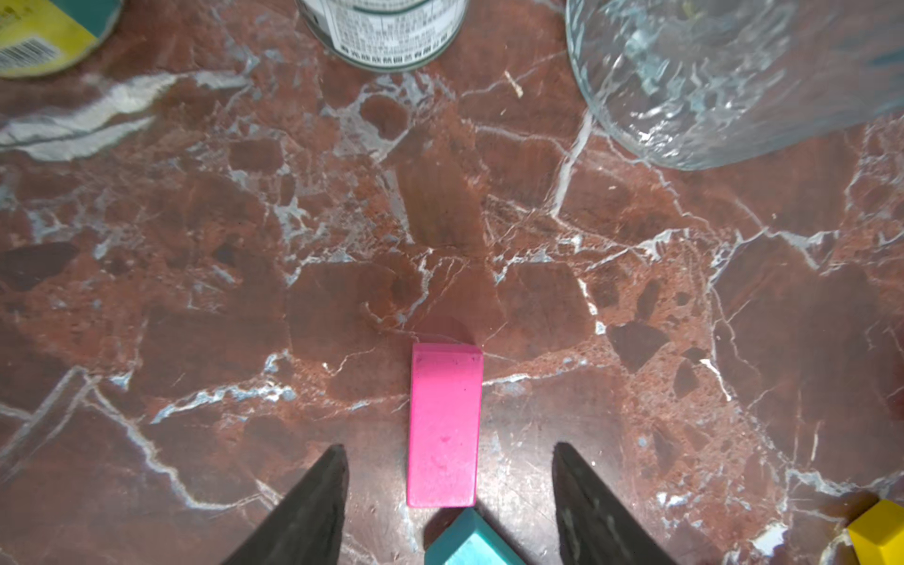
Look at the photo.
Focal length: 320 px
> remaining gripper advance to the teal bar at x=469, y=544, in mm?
Around 9 millimetres to go.
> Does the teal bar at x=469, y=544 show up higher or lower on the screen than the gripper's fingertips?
In the picture, the teal bar at x=469, y=544 appears lower than the gripper's fingertips.
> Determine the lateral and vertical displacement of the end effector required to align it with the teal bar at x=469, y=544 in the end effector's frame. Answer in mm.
It's 8 millimetres right and 63 millimetres down in the gripper's frame.
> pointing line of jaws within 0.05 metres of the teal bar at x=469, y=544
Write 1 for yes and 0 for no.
0
